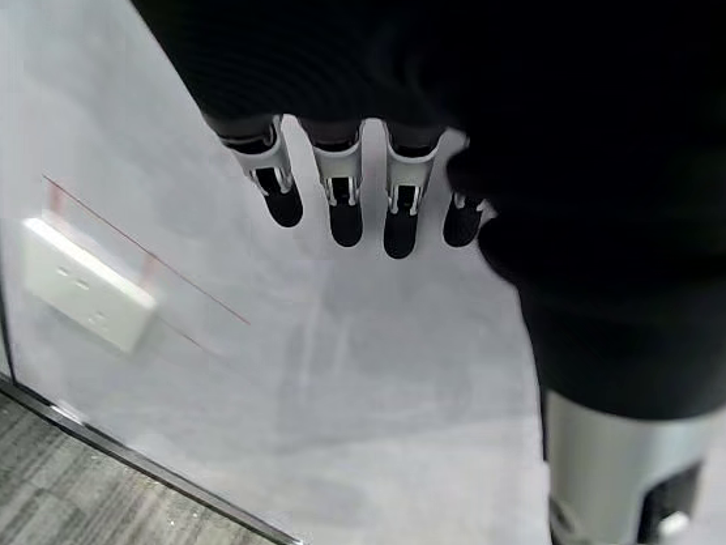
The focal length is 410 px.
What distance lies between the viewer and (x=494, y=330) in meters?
0.234

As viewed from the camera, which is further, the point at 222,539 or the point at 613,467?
the point at 222,539

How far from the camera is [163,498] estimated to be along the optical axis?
0.543 m

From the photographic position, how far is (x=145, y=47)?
207 mm

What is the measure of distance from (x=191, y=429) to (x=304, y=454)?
5.83 inches

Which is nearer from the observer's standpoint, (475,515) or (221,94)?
(221,94)

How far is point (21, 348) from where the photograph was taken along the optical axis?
484mm

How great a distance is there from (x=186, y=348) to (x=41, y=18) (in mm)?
243

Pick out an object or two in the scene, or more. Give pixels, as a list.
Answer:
- white wall socket (89,302)

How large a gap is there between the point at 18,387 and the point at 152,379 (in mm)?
257

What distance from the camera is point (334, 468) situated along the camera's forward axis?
415 mm

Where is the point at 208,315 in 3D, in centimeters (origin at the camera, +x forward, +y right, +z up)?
(33.0, -12.2, -3.5)

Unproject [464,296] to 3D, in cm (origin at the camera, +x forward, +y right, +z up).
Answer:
(22.7, 5.7, -1.3)

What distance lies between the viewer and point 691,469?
0.075 metres

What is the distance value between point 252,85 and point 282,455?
42.9 centimetres

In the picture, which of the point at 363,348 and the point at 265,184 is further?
the point at 363,348

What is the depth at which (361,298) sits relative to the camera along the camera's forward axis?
0.850ft

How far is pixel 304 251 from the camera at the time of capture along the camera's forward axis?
252 millimetres
